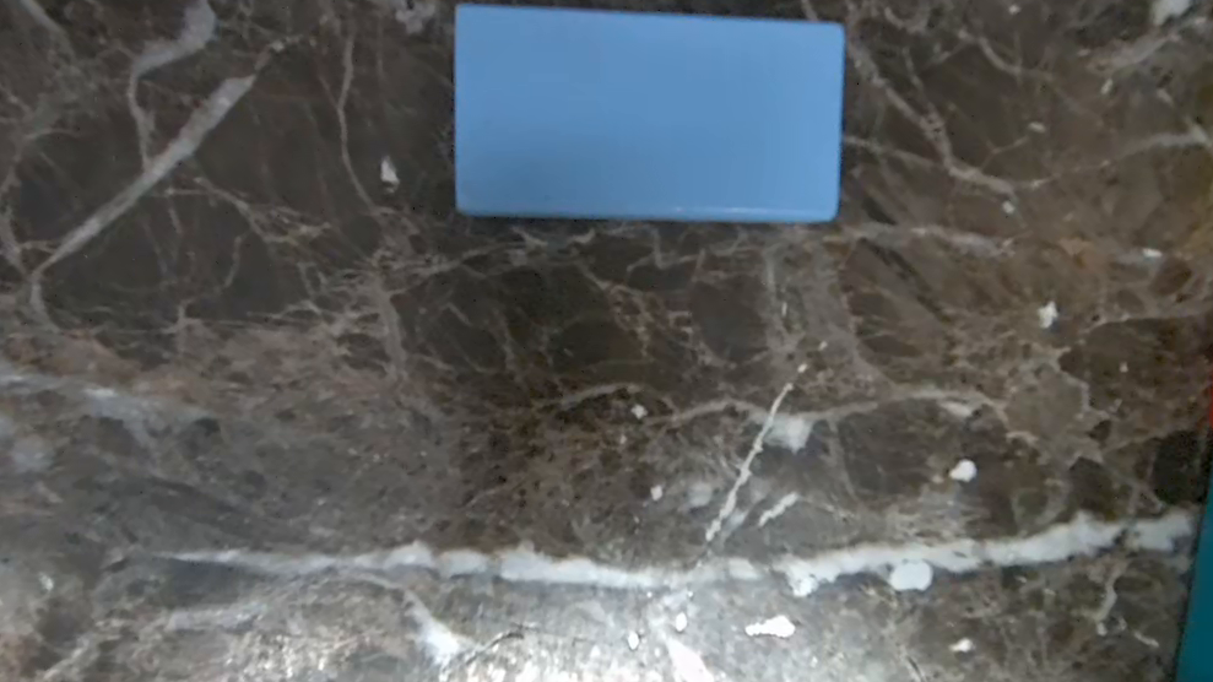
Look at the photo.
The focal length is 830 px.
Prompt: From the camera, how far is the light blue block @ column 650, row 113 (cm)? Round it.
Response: around 13 centimeters

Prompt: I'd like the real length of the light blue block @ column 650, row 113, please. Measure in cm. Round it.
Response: around 6 centimeters

